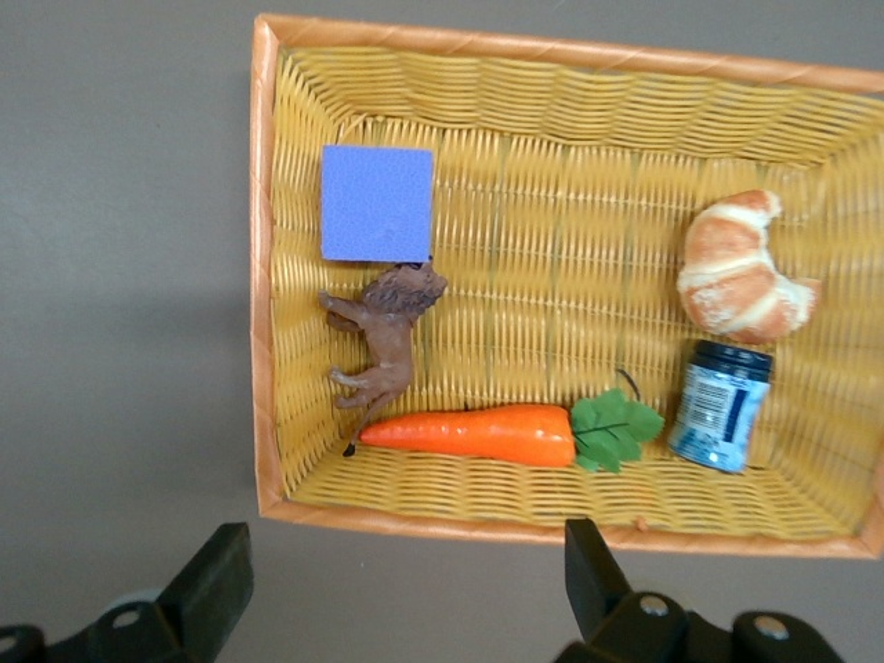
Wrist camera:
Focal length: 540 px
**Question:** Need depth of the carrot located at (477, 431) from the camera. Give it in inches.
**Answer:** around 13.8 in

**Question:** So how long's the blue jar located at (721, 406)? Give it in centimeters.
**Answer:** around 7.7 cm

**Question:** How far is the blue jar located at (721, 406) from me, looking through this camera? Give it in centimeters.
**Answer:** around 33.5 cm

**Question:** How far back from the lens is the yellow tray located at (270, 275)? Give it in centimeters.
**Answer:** around 30.0 cm

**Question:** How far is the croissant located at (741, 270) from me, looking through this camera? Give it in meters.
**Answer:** around 0.322 m

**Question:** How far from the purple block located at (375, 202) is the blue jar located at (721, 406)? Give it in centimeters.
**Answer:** around 24.7 cm

